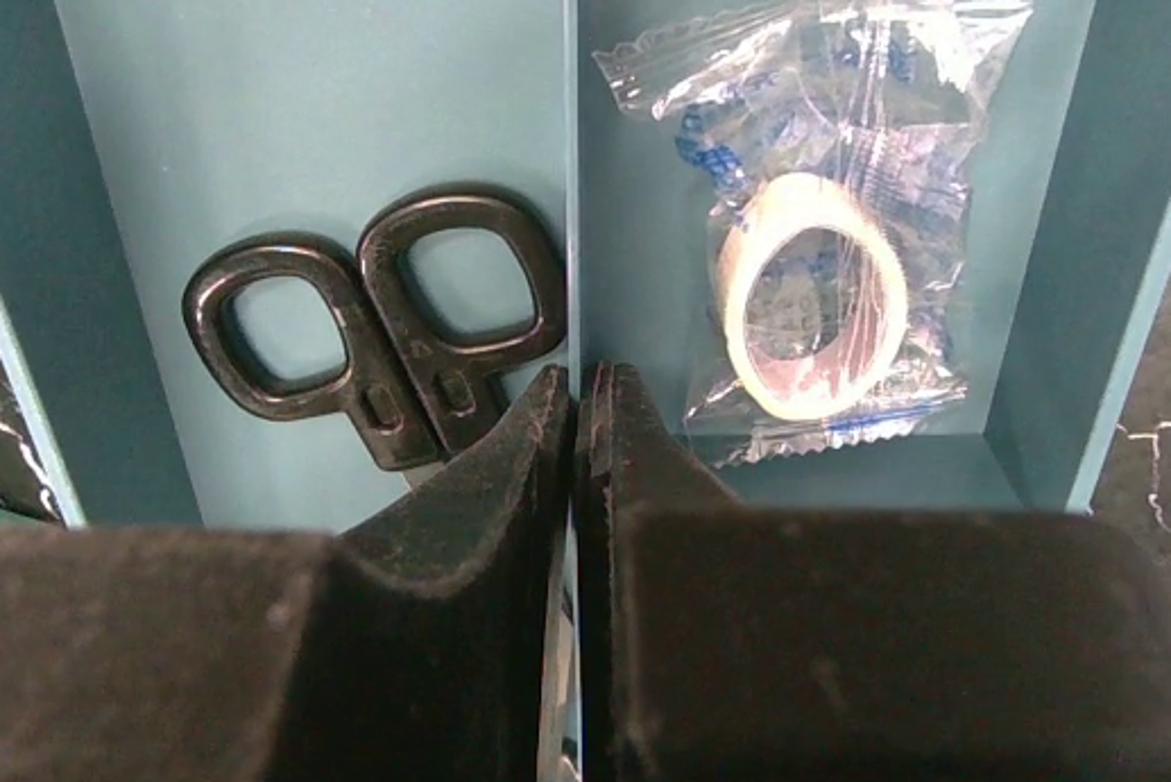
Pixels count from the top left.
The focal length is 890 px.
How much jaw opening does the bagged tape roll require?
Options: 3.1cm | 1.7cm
3.1cm
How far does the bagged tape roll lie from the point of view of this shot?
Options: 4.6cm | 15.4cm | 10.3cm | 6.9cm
15.4cm
